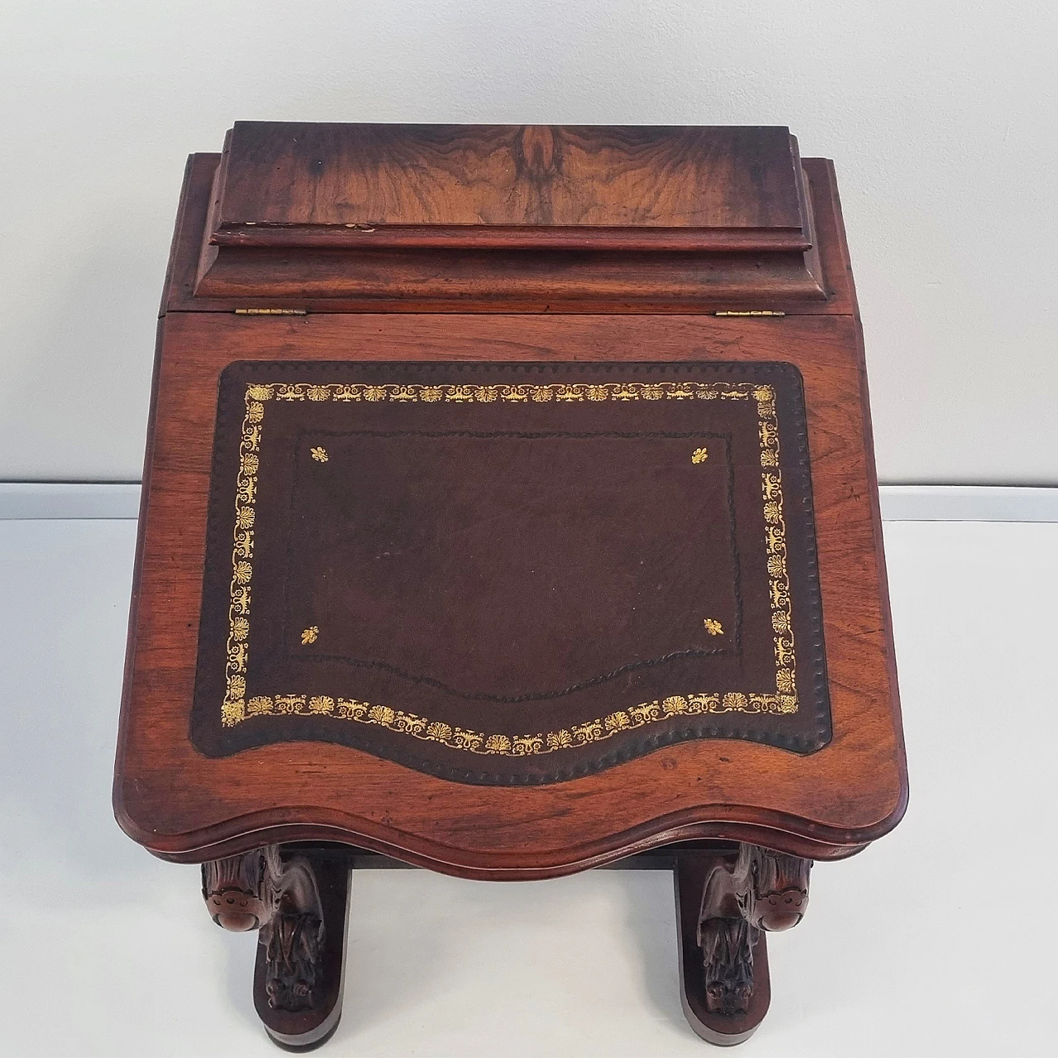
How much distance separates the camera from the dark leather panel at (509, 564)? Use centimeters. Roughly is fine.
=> approximately 139 centimeters
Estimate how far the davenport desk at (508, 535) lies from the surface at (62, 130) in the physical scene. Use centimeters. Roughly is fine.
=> approximately 59 centimeters
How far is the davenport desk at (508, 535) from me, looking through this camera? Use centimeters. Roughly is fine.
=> approximately 140 centimeters
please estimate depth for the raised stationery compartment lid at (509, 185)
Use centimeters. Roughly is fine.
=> approximately 145 centimeters
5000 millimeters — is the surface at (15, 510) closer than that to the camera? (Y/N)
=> Y
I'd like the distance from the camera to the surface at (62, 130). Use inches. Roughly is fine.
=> approximately 66 inches
